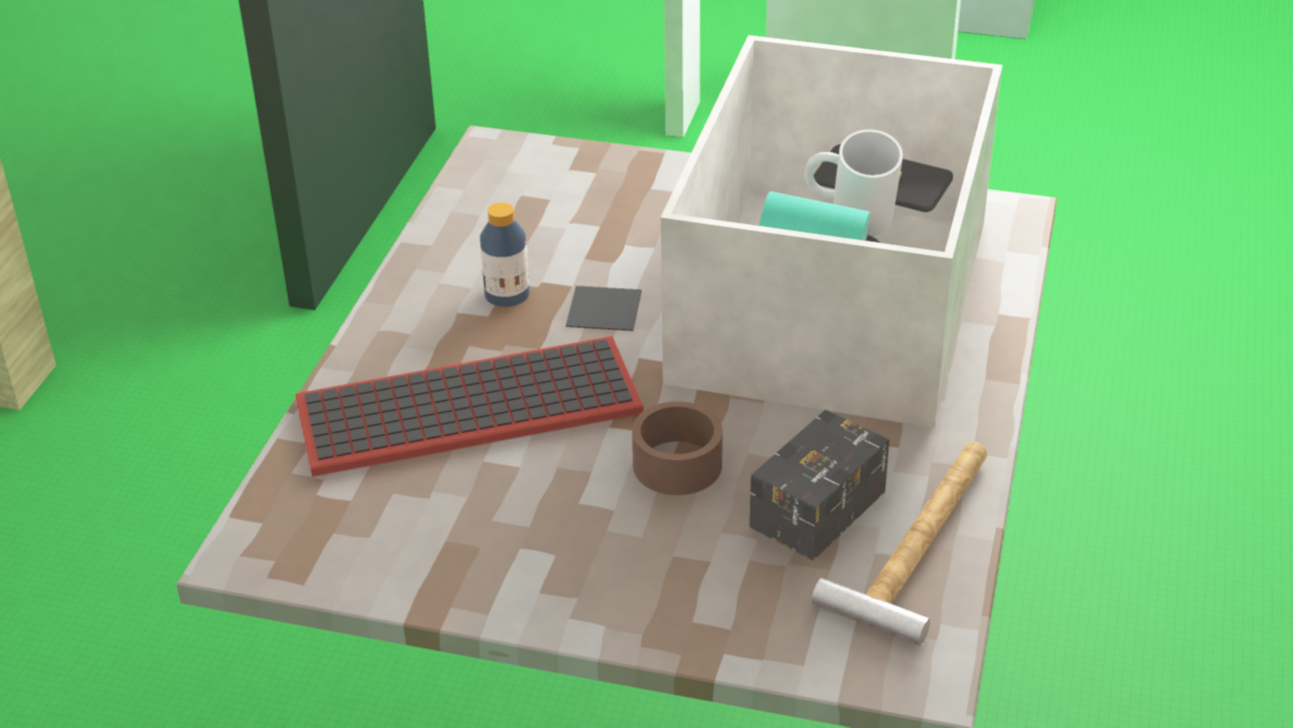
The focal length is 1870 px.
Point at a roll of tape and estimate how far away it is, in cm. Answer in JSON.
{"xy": [677, 467], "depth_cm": 189.6}
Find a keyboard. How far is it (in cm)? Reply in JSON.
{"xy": [465, 405], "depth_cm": 201.3}
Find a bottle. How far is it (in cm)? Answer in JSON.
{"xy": [504, 258], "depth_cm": 213.7}
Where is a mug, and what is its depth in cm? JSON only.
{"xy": [864, 175], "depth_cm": 206.6}
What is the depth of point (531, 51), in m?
3.992
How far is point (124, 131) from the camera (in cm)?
375.8
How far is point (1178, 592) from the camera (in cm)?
270.1
